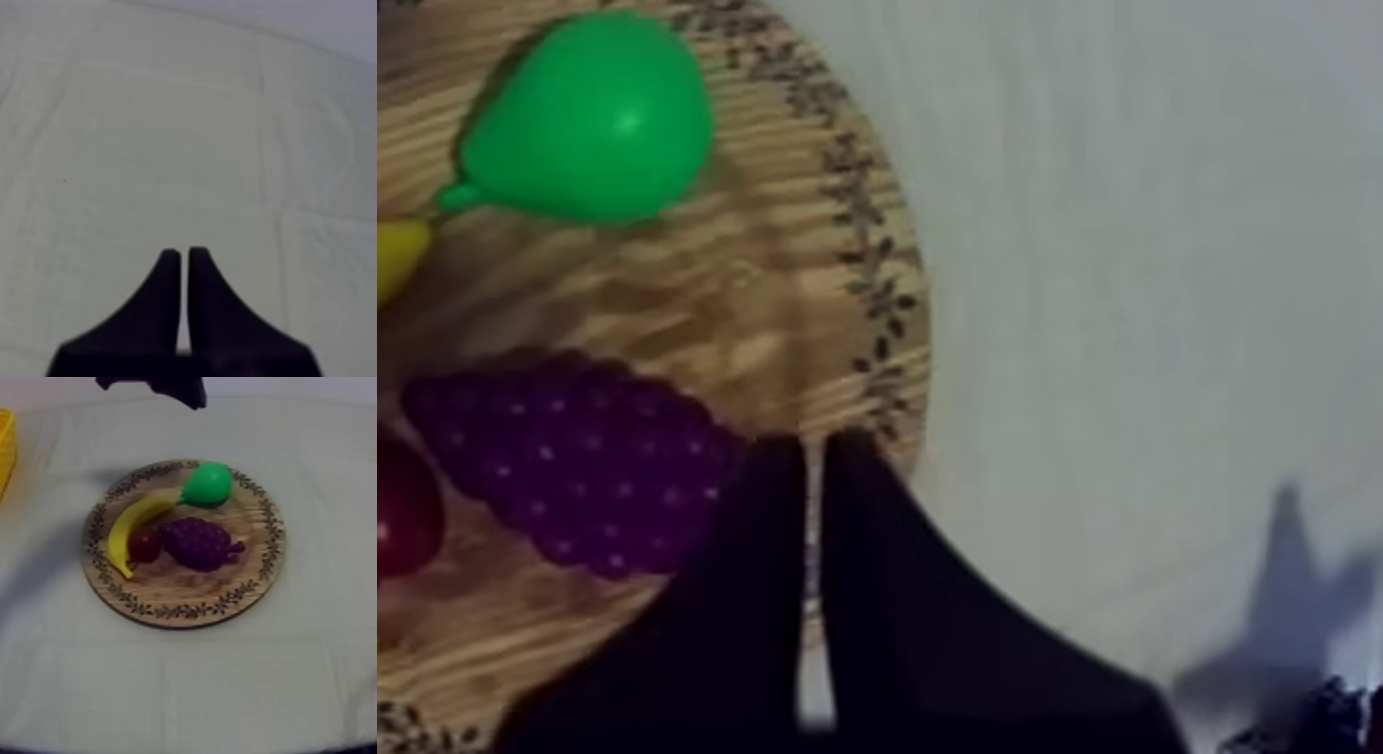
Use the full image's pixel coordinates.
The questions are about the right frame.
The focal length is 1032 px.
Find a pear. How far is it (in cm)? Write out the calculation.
Position in the image: (591, 123)
Opposite edges: (571, 219), (591, 14)
Size in pixels = √((591 − 571)² + (219 − 14)²) = 206 px
True size ≈ 7.0 cm
Distance from the camera = focal length × true size / size in pixels = 1032 × 7.0 / 206 = 35.1 cm
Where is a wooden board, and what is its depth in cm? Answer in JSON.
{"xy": [770, 282], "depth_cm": 40.9}
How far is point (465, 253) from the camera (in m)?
0.367
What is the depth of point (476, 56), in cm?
36.1
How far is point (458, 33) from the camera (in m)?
0.357
